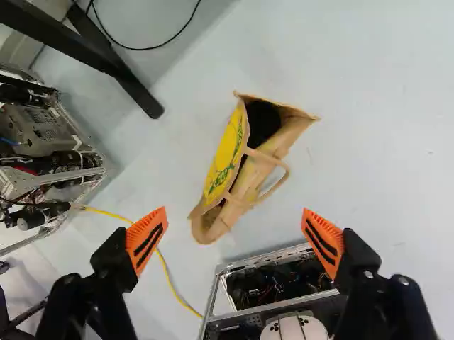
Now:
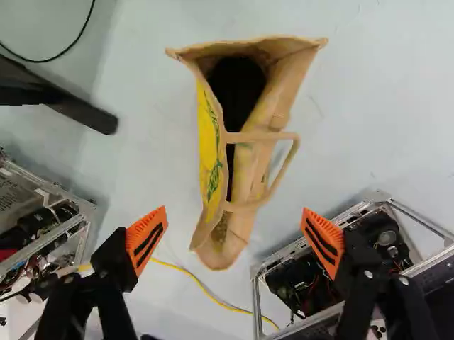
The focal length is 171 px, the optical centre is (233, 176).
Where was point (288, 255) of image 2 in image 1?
[252, 264]
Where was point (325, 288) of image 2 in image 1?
[272, 299]
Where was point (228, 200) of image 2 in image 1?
[229, 191]
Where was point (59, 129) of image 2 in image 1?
[114, 99]
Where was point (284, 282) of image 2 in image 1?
[240, 286]
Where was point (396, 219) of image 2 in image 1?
hidden
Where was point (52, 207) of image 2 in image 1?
[81, 154]
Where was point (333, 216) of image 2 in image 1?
[297, 245]
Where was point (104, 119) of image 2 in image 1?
[154, 105]
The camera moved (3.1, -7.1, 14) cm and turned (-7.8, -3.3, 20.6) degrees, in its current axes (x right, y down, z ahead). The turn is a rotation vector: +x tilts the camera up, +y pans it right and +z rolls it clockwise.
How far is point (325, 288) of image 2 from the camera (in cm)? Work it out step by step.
Same point in image 1: (272, 299)
Lens distortion: small
Without the rotation = (272, 299) rotated by (7.8, 3.3, -20.6) degrees = (314, 248)
Shift in y = 248 − 288 = -40 px
Pixels from centre = 248 − 176 = 72 px
Depth = (focal length × move down − pixels from centre × move ahead) / shift = (171 × (-7.1) − 72 × 14) / (-40) = (-1214.1 − 1008) / (-40) = -2222.1 / (-40) = 55.6 cm
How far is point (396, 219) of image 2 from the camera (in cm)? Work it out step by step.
Same point in image 1: hidden, so can't triangulate
Estimated depth ≈ 55.9 cm
